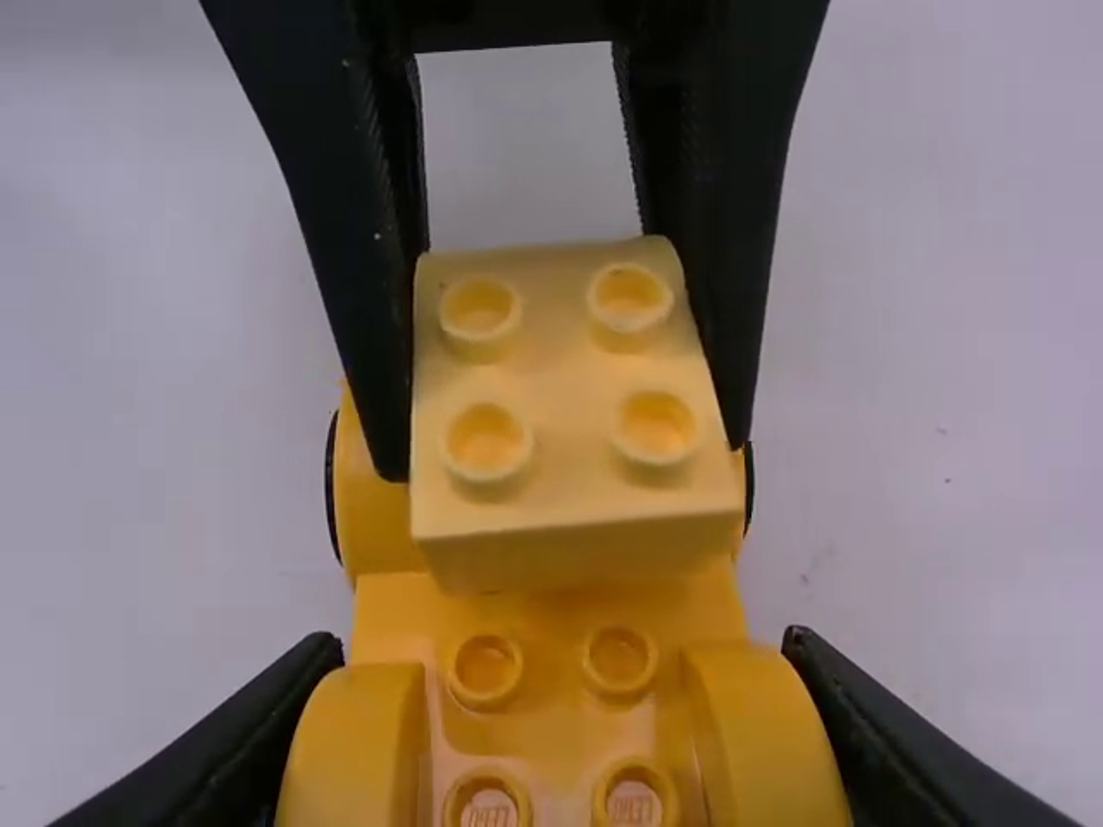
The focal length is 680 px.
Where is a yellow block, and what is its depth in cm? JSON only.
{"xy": [573, 460], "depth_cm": 7.0}
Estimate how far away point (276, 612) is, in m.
0.11
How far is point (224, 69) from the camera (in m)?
0.22
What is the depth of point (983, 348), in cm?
14.3
